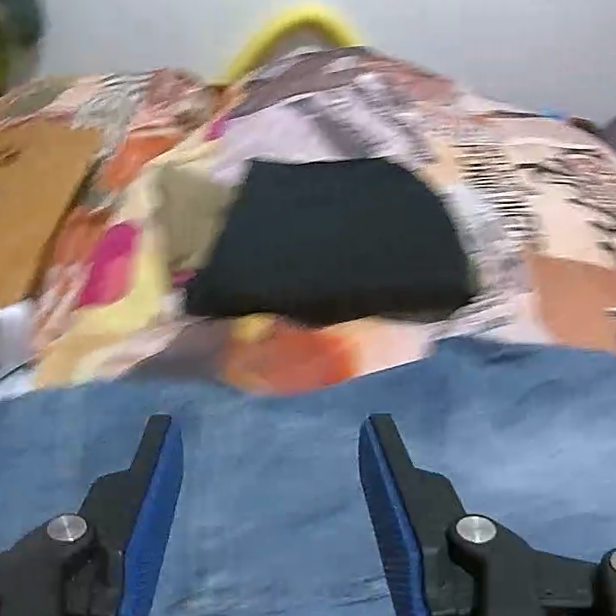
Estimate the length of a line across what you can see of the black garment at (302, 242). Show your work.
Real size: about 22.9 cm
Opposite edges: (215, 245), (458, 238)
Size in pixels = sqrt((458 - 215)^2 + (245 - 238)^2) = 243 px
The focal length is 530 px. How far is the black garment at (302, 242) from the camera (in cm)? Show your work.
Depth = focal length * real size / size in pixels = 530 * 22.9 / 243 = 49.9 cm
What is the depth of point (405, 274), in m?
0.45
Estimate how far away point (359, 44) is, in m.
1.54
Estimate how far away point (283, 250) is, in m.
0.47
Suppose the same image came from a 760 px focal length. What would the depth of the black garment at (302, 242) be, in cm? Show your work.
Depth = focal length * real size / size in pixels = 760 * 22.9 / 243 = 71.6 cm
